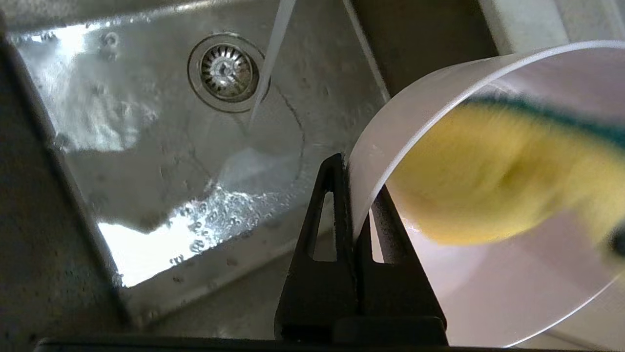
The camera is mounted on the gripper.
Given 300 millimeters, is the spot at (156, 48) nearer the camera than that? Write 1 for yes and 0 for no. 0
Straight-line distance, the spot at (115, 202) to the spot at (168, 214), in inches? Approx. 2.5 inches
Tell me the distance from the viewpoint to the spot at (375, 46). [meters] Approx. 0.526 meters
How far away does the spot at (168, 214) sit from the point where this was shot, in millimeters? Approx. 417 millimeters
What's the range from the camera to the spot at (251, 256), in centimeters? Approx. 44.1 centimeters
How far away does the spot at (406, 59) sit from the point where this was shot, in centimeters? Approx. 48.5 centimeters
